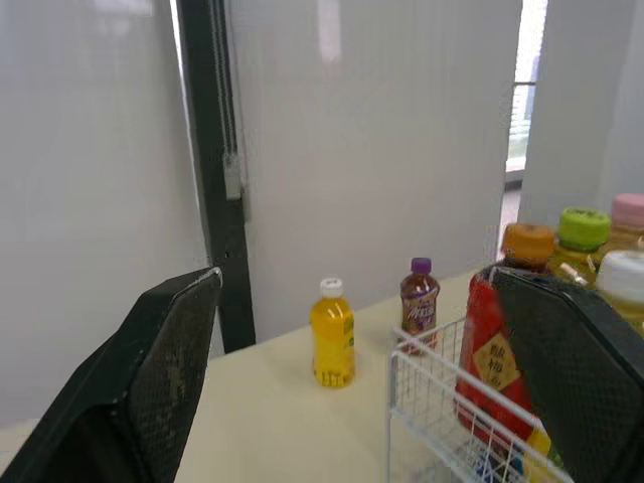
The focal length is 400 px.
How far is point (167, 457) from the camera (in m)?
0.07
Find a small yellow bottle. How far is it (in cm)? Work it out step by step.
Position in the image: (332, 347)
Edges: (330, 278), (334, 387)
Apparent span = √((334 − 330)² + (387 − 278)²) = 109 px
True span ≈ 15.4 cm
Depth = focal length × true span / apparent span = 400 × 15.4 / 109 = 56.5 cm
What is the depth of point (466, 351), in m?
0.26
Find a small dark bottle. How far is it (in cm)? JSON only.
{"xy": [420, 305], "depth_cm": 58.0}
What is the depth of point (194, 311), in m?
0.08
